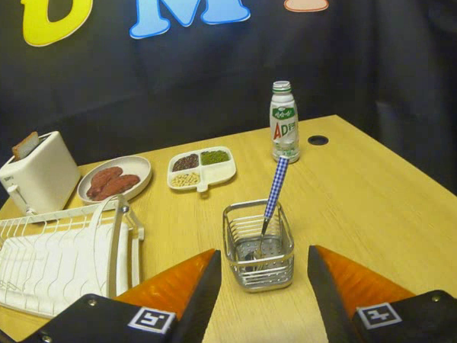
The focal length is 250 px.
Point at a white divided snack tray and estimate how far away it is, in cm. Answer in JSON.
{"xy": [215, 173], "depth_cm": 51.0}
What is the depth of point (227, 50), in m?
0.646
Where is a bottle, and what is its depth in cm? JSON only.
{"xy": [282, 100], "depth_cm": 47.0}
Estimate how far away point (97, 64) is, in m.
0.534
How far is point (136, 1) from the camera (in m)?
0.496
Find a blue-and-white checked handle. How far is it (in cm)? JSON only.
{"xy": [282, 160], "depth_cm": 28.3}
